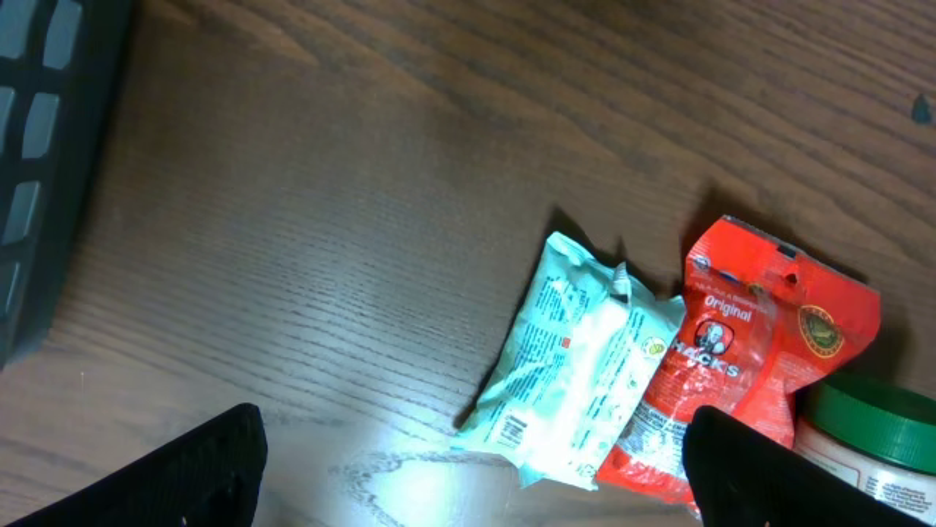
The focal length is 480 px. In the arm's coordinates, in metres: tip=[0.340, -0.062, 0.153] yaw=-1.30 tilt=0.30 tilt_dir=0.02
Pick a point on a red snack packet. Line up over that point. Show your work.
Red snack packet: pixel (746, 352)
Going straight down, the gripper lands at: (447, 276)
Error right in the picture: about 0.146 m
Error up in the picture: about -0.031 m
Picture right, in the arm's axes = (cos(yaw), sin(yaw)) = (cos(-1.30), sin(-1.30)) = (0.267, -0.964)
Picture up, in the arm's axes = (-sin(yaw), cos(yaw)) = (0.964, 0.267)
Move = error right * picture right + error up * picture up = 0.146 * (0.267, -0.964) + (-0.031) * (0.964, 0.267) = (0.009, -0.149) m
Goal = tip + move = (0.340, -0.062) + (0.009, -0.149) = (0.349, -0.211) m
Distance to move = sqrt(0.009^2 + (-0.149)^2) = 0.149 m
Lined up already (within 0.02 m)? 0.149 >= 0.02, so no
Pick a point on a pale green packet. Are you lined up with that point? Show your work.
Pale green packet: pixel (576, 365)
Going straight down, the gripper lands at: (447, 276)
Error right in the picture: about 0.064 m
Error up in the picture: about -0.041 m
Picture right, in the arm's axes = (cos(yaw), sin(yaw)) = (cos(-1.30), sin(-1.30)) = (0.267, -0.964)
Picture up, in the arm's axes = (-sin(yaw), cos(yaw)) = (0.964, 0.267)
Move = error right * picture right + error up * picture up = 0.064 * (0.267, -0.964) + (-0.041) * (0.964, 0.267) = (-0.022, -0.073) m
Goal = tip + move = (0.340, -0.062) + (-0.022, -0.073) = (0.318, -0.135) m
Distance to move = sqrt((-0.022)^2 + (-0.073)^2) = 0.076 m
Lined up (within 0.02 m)? 0.076 >= 0.02, so no
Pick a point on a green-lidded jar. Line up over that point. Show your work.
Green-lidded jar: pixel (878, 425)
Going straight down, the gripper lands at: (447, 276)
Error right in the picture: about 0.204 m
Error up in the picture: about -0.062 m
Picture right, in the arm's axes = (cos(yaw), sin(yaw)) = (cos(-1.30), sin(-1.30)) = (0.267, -0.964)
Picture up, in the arm's axes = (-sin(yaw), cos(yaw)) = (0.964, 0.267)
Move = error right * picture right + error up * picture up = 0.204 * (0.267, -0.964) + (-0.062) * (0.964, 0.267) = (-0.005, -0.213) m
Goal = tip + move = (0.340, -0.062) + (-0.005, -0.213) = (0.335, -0.275) m
Distance to move = sqrt((-0.005)^2 + (-0.213)^2) = 0.213 m
Lined up already (within 0.02 m)? 0.213 >= 0.02, so no
